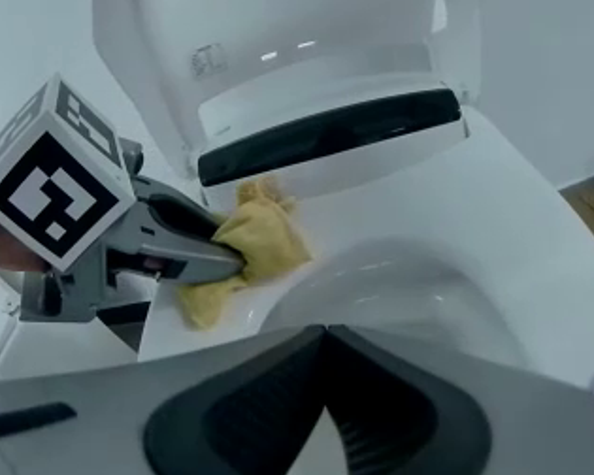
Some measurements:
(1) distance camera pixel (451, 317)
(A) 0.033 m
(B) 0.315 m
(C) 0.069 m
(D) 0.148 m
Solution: B
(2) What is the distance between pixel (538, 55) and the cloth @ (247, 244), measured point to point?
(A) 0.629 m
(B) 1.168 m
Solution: A
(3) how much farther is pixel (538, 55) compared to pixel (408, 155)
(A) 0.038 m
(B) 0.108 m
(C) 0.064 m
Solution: B
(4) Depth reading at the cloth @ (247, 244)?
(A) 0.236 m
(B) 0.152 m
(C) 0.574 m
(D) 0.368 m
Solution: A
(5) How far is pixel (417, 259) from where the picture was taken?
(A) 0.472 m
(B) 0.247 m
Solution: B
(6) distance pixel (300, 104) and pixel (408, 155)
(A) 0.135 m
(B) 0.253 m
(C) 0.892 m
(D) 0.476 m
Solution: A
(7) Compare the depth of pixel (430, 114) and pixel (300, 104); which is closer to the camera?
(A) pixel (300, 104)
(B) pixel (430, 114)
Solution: B
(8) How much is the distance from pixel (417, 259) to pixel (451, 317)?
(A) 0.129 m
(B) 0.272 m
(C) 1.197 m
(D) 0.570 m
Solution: A
